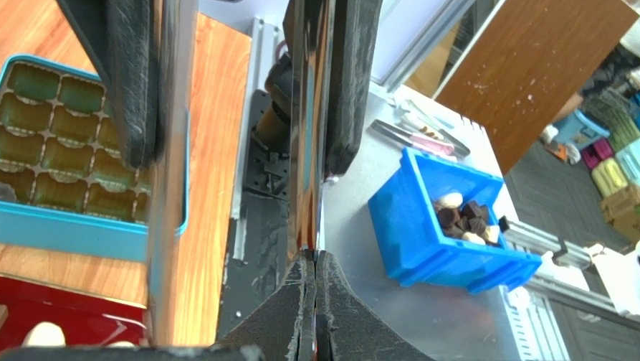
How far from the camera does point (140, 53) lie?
3.92 inches

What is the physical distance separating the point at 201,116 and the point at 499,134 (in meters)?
2.35

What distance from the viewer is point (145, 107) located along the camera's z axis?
0.10 m

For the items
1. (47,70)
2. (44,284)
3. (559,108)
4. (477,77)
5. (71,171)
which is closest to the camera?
(44,284)

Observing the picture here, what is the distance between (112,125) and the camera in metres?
0.48

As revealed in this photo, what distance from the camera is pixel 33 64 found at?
1.524ft

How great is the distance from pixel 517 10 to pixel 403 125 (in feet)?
5.63

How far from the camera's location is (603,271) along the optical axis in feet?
2.98

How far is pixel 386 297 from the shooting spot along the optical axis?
599 mm

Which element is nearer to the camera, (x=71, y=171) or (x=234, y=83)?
(x=71, y=171)

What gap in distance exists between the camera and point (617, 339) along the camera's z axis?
7.887 feet

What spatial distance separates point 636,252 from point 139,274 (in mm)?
931

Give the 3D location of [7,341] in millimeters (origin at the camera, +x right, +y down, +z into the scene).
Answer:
(-245, 126, 354)

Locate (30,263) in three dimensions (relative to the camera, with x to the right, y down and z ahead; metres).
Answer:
(-0.254, 0.073, 0.401)

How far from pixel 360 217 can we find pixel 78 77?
39.4cm

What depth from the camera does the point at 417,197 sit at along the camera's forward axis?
1.947 feet

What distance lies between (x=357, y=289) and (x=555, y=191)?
300.7 centimetres

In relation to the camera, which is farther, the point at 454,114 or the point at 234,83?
the point at 454,114

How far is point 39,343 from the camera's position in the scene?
35.0 cm

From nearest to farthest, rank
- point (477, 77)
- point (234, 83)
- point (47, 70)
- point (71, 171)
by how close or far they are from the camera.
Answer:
1. point (71, 171)
2. point (47, 70)
3. point (234, 83)
4. point (477, 77)

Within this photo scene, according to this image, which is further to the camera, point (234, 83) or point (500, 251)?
point (234, 83)

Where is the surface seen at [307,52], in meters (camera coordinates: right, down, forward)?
(-0.003, -0.036, 0.134)

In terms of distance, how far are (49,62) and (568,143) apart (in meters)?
3.85
